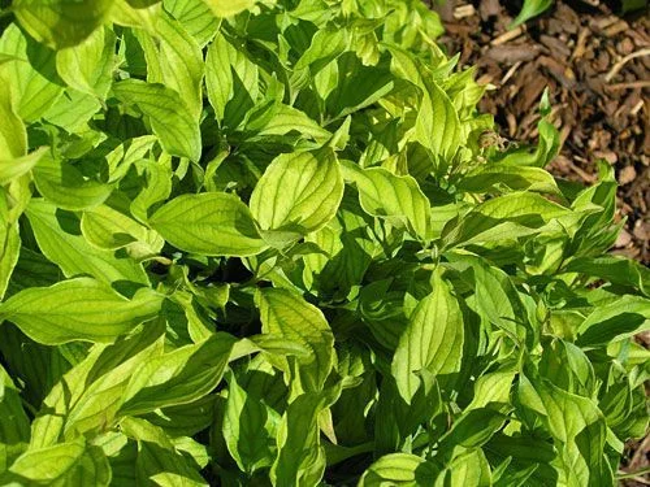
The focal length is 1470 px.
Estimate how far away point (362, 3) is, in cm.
107.0
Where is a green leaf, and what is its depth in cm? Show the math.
Location: (429, 340)
Edges: (406, 400), (450, 287)
Size in the image = sqrt((450 - 406)**2 + (400 - 287)**2) = 121 px
Real size ~ 6.7 cm
Distance from the camera = focal length * real size / size in the image = 1470 * 6.7 / 121 = 81.4 cm
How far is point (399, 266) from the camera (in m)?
0.889
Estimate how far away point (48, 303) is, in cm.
74.4
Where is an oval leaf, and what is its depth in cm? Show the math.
Location: (208, 225)
Edges: (154, 214), (265, 244)
Size in the image = sqrt((265 - 154)**2 + (244 - 214)**2) = 115 px
Real size ~ 6.1 cm
Distance from the camera = focal length * real size / size in the image = 1470 * 6.1 / 115 = 78.0 cm
